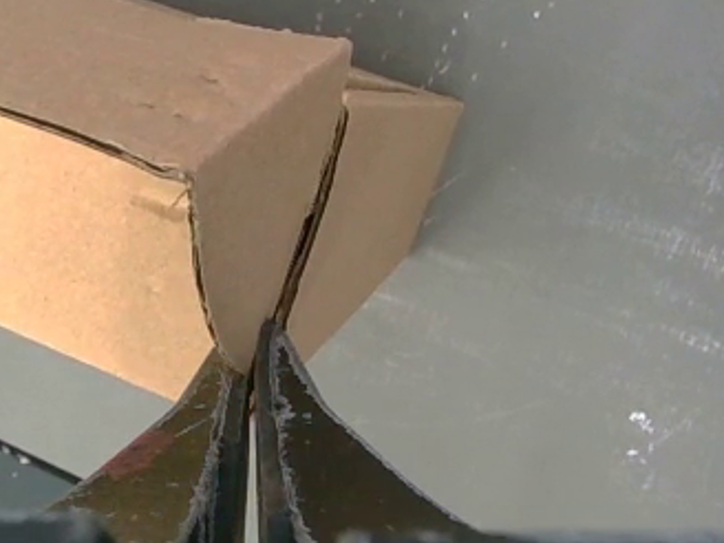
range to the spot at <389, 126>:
23cm
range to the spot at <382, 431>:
34cm
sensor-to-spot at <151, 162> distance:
13cm
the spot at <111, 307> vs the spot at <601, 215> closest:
The spot at <111, 307>
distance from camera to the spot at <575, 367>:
32cm
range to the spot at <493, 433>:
33cm
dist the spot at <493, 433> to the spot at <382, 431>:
4cm
